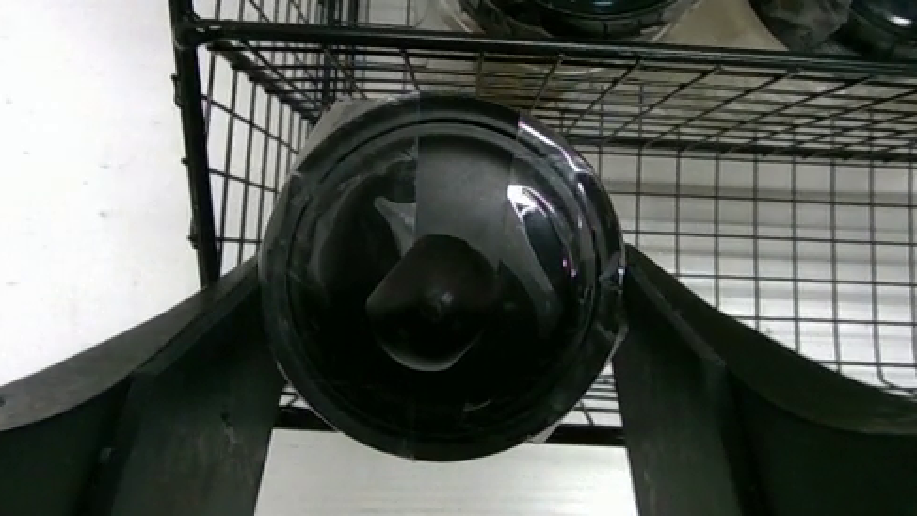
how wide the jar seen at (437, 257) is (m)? 0.058
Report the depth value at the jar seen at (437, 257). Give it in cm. 10.9
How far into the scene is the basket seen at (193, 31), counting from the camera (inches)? 4.8
